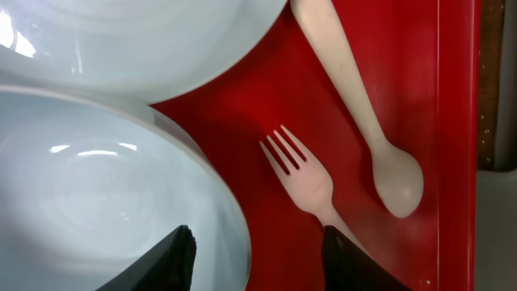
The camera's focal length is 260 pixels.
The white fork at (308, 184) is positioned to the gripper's right.
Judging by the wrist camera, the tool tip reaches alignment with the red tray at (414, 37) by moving up.
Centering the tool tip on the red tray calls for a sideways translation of 9.6 cm to the right.
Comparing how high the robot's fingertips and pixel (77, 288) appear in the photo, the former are higher.
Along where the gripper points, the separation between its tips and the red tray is 10.3 cm.
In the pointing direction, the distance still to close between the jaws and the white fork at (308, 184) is 5.5 cm.
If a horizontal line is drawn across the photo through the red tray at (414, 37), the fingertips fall below it.
